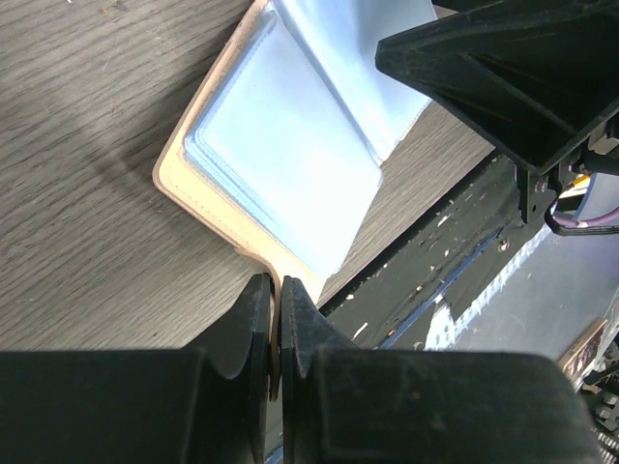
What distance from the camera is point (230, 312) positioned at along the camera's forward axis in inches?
4.12

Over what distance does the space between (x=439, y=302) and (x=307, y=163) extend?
0.184 metres

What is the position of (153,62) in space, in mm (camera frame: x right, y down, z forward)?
(-52, -56, 135)

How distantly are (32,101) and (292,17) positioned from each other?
0.096m

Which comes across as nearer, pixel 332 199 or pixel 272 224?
pixel 272 224

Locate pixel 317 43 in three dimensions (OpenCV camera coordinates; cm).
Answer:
(0.3, -7.5, 16.7)

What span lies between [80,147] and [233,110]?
0.169ft

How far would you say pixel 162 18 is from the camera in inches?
5.22

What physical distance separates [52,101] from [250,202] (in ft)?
0.234

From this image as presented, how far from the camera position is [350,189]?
19.8 centimetres

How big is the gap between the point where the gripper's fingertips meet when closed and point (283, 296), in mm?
29

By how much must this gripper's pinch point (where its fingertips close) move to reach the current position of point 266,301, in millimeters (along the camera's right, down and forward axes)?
(1, 1, -27)

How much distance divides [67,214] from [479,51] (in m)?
0.153

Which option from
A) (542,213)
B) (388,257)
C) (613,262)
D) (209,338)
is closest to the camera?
(209,338)

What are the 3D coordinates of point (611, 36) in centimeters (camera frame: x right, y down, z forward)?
(8.8, -5.7, 12.8)

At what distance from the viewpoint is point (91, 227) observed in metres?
0.137

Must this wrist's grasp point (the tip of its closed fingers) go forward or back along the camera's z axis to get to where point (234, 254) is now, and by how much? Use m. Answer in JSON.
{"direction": "forward", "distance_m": 0.031}

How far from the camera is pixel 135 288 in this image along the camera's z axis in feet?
0.507

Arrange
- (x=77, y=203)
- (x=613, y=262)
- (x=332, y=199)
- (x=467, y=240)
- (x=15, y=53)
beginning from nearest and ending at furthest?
(x=15, y=53)
(x=77, y=203)
(x=332, y=199)
(x=467, y=240)
(x=613, y=262)

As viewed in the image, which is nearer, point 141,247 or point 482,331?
point 141,247

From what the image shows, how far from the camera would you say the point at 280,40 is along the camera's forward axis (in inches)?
6.13

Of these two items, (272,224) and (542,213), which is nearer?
(272,224)

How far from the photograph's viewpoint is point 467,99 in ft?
0.559

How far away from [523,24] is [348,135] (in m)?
0.078

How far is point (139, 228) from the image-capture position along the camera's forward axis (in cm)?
14.9

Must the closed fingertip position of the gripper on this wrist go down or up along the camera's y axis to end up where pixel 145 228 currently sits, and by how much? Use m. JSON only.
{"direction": "up", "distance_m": 0.020}

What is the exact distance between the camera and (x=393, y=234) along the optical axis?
0.253 m
